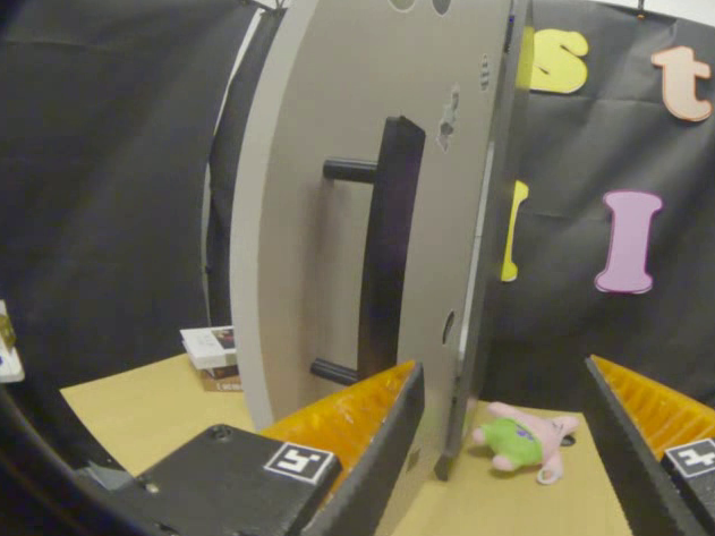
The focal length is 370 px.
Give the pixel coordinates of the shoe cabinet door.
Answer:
[331,184]

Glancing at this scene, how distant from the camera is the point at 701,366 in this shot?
0.622m

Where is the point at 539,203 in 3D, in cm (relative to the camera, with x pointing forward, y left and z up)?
(80.2, -44.3, 18.0)

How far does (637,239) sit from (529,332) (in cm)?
39.7

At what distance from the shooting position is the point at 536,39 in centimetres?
71.8

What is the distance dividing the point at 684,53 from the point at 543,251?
0.795 m

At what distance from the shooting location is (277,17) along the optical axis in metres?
1.086

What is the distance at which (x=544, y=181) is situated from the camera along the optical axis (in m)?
0.789

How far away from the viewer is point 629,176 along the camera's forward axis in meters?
0.683

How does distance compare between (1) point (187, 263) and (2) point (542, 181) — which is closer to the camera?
(2) point (542, 181)

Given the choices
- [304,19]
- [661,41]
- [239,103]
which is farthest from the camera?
[239,103]

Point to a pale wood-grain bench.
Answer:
(535, 535)

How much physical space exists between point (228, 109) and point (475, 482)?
1430mm

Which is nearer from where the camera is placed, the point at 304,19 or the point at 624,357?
the point at 304,19

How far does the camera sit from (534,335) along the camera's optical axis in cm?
86.3

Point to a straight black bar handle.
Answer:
[388, 246]

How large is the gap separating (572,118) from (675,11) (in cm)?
66.6

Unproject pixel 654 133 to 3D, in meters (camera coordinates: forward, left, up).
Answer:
(0.622, -0.716, 0.382)

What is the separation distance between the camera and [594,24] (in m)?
0.632

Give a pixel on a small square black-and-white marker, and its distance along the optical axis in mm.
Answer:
(301,462), 84 mm

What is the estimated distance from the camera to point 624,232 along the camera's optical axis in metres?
0.712

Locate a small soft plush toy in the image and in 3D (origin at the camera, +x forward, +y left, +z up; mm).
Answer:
(525,442), at (548, -265, -382)
